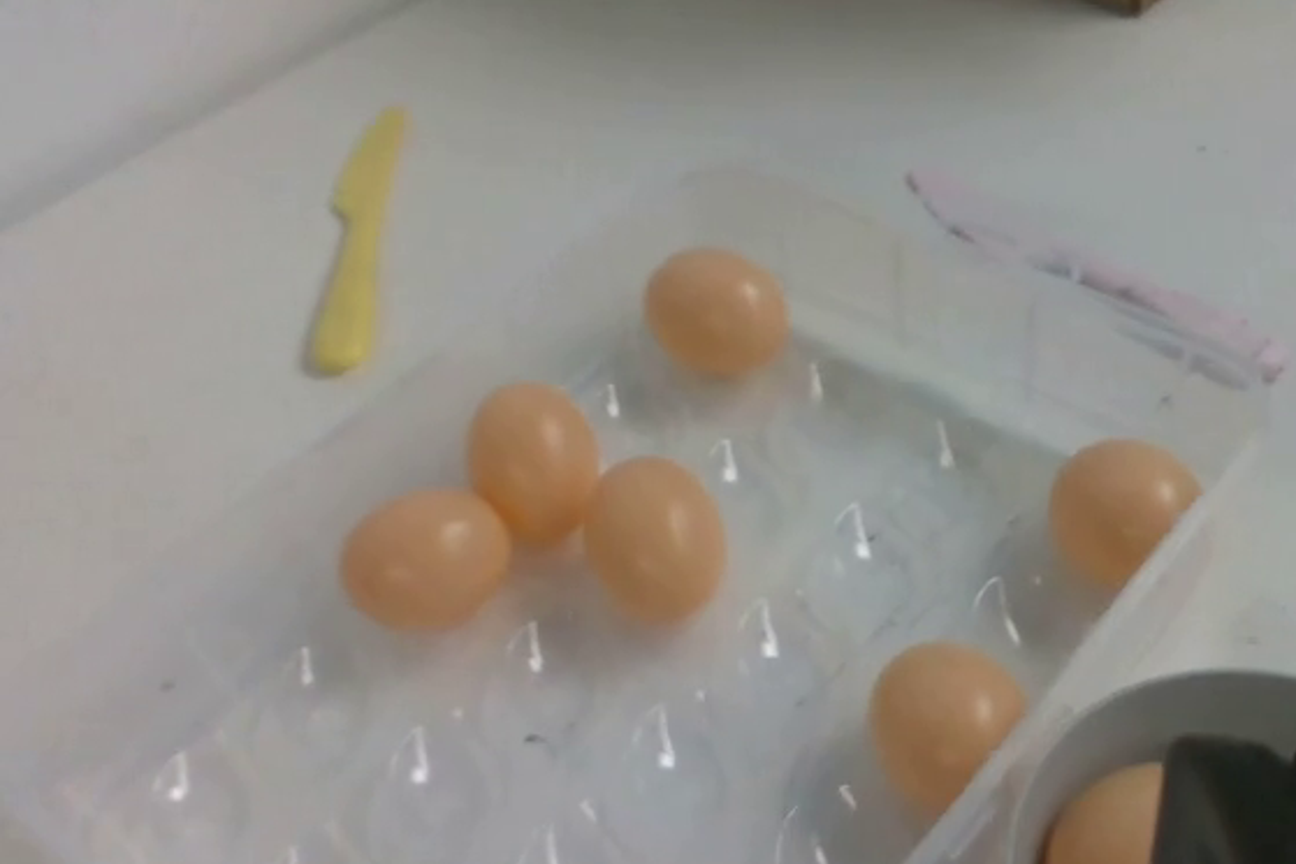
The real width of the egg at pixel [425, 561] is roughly 4.9 centimeters.
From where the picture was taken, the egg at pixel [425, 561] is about 42.3 centimeters away.
